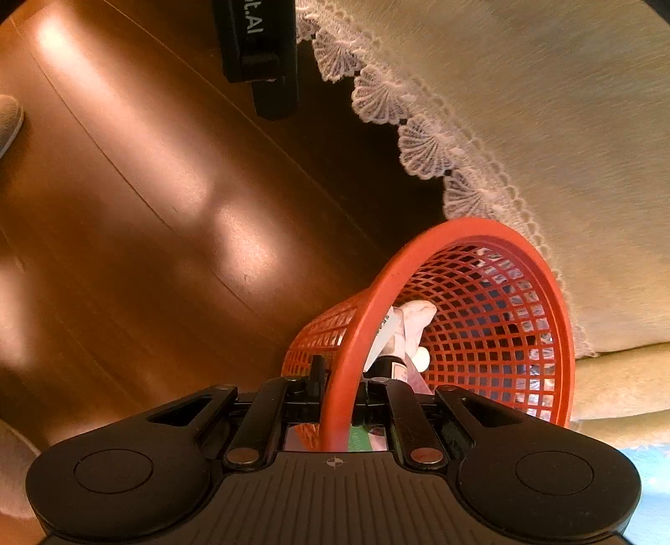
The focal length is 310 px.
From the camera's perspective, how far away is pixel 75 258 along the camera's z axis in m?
0.209

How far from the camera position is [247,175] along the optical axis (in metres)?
0.262

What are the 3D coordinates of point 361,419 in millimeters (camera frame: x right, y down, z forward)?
(13, 39, 93)

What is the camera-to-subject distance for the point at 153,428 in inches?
2.40

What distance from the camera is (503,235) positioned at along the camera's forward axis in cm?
13.2

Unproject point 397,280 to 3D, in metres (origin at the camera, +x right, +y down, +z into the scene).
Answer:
(0.027, -0.006, 0.110)

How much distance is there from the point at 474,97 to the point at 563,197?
0.093 meters

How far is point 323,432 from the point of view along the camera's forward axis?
0.090 m

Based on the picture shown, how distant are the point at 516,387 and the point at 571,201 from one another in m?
0.138

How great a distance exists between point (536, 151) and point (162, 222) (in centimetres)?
29.6

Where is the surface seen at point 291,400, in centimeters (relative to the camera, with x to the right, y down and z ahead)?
(-0.9, 3.1, 9.0)

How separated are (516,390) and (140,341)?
296mm

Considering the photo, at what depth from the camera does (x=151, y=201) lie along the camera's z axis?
23.4 centimetres

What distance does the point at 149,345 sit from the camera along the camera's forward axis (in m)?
0.234

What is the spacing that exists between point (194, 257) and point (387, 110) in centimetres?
20.3

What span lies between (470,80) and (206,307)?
0.880ft

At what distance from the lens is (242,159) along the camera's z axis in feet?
0.853

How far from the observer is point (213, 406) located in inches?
2.98

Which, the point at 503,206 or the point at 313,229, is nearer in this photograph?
the point at 503,206
